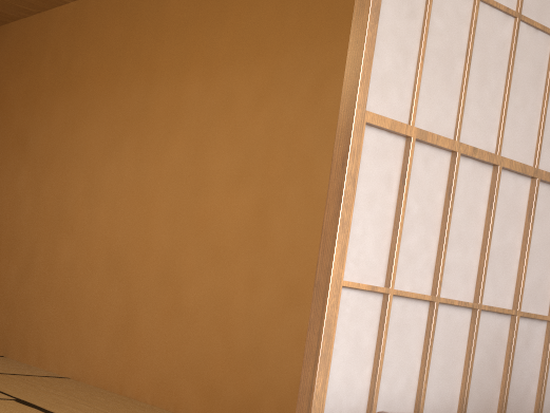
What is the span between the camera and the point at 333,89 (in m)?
4.39

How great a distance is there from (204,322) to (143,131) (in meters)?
1.35

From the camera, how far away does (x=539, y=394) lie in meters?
2.06

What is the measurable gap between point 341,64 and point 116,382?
2267mm

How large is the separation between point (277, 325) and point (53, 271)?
2.28 metres

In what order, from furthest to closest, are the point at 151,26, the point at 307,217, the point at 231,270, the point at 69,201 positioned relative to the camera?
the point at 69,201 → the point at 151,26 → the point at 231,270 → the point at 307,217

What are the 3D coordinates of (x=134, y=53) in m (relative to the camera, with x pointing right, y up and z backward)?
(-0.86, 0.93, -5.78)

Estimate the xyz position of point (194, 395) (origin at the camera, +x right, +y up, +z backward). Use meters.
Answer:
(-0.41, -0.98, -4.76)

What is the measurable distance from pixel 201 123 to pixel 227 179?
1.43ft

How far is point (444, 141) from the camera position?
1.82 m

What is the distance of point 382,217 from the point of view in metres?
3.29

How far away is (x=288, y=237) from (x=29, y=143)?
2966 millimetres

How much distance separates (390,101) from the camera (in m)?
3.39

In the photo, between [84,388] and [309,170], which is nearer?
[309,170]

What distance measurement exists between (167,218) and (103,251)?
668 millimetres

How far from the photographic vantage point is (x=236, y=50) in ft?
16.4

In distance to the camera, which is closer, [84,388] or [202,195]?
[202,195]

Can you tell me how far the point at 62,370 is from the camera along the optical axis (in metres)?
5.82

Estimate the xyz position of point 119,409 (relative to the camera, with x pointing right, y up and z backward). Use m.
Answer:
(-0.79, -1.03, -4.68)

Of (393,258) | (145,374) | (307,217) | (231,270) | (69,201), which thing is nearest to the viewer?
(393,258)

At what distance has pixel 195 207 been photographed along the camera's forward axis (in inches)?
198

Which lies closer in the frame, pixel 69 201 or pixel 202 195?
pixel 202 195

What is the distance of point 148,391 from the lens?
508 centimetres
